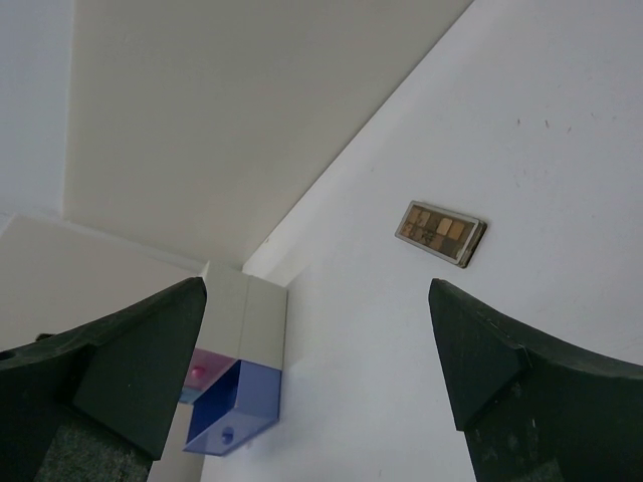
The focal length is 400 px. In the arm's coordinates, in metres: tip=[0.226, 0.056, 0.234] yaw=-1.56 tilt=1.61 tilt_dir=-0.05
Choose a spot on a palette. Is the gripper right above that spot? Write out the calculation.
Palette: pixel (439, 232)
Where the gripper would land: (636, 411)
Offset right in the picture ≈ -0.094 m
Offset up in the picture ≈ 0.224 m
Picture right, in the arm's axes = (cos(yaw), sin(yaw)) = (cos(-1.56), sin(-1.56)) = (0.011, -1.000)
Picture up, in the arm's axes = (-sin(yaw), cos(yaw)) = (1.000, 0.011)
Move = offset right × picture right + offset up × picture up = -0.094 × (0.011, -1.000) + 0.224 × (1.000, 0.011) = (0.223, 0.096) m
Goal = tip + move = (0.226, 0.056) + (0.223, 0.096) = (0.449, 0.152) m
Distance to move = √(0.223² + 0.096²) = 0.243 m
Lined up (within 0.02 m)? 0.243 ≥ 0.02, so no
